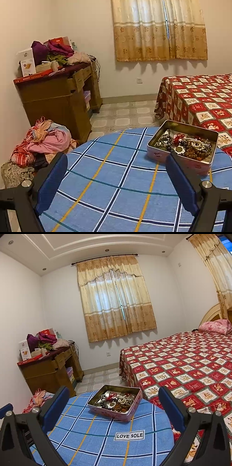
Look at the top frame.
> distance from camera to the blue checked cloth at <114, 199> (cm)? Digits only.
30.4
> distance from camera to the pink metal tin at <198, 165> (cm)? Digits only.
30.9
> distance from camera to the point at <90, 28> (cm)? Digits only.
189.9
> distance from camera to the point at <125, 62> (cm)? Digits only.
213.6
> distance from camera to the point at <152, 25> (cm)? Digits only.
177.5
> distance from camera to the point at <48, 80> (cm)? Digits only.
112.3
